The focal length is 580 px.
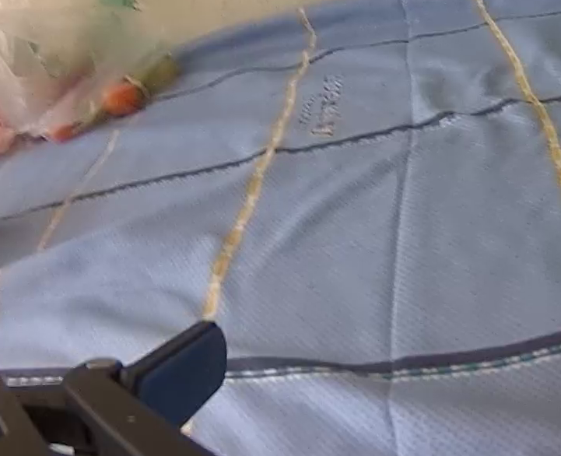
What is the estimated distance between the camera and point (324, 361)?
20.2cm

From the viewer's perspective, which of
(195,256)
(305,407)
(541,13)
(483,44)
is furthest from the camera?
(541,13)

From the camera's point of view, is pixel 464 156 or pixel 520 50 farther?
pixel 520 50

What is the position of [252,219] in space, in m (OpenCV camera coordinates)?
(-0.014, -0.004, 0.290)

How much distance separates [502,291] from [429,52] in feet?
0.81

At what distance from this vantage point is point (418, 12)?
1.551 feet

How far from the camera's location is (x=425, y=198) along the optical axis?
0.837 feet

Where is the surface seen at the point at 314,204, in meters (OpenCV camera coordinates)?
(0.017, -0.011, 0.282)

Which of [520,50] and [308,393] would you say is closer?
[308,393]

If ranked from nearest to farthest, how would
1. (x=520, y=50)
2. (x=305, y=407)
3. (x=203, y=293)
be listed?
(x=305, y=407)
(x=203, y=293)
(x=520, y=50)

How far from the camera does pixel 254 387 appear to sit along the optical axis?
203 millimetres

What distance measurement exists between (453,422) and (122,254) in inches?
7.75

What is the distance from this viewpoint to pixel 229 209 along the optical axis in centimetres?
30.4

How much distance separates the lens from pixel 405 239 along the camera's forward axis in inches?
9.35

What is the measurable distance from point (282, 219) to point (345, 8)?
29.4 centimetres

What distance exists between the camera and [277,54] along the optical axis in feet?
1.64

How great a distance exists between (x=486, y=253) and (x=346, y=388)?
77mm

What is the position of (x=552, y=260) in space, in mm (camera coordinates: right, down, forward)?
(99, 13, 197)

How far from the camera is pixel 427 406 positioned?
16.9 cm

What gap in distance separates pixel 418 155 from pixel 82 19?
377 millimetres

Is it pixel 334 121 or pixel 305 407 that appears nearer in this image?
pixel 305 407

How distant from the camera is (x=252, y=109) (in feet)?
1.34

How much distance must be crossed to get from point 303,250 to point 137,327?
0.08 metres
